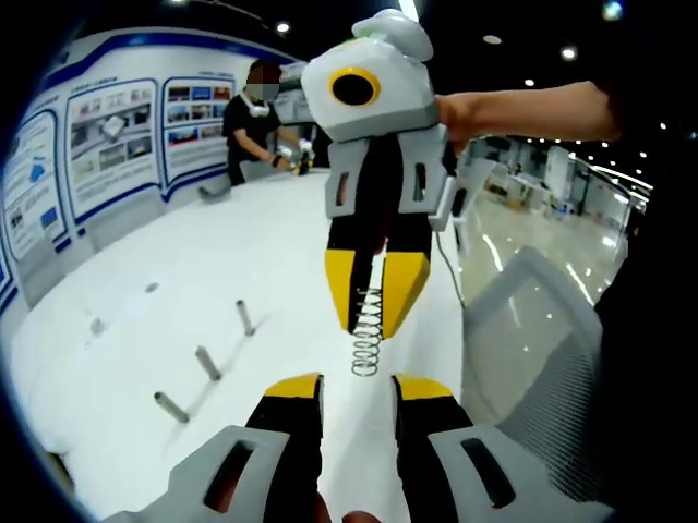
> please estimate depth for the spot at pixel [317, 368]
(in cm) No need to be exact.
Roughly 26 cm from the viewpoint.
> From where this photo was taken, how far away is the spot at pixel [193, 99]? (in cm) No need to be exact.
Its depth is about 141 cm.
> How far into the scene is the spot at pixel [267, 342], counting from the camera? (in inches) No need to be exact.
I'd say 12 in.
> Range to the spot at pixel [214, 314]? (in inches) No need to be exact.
About 13 in from the camera.
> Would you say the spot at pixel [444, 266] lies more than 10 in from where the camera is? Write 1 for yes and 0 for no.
1
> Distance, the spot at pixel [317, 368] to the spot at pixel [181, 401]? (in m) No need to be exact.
The distance is about 0.19 m.
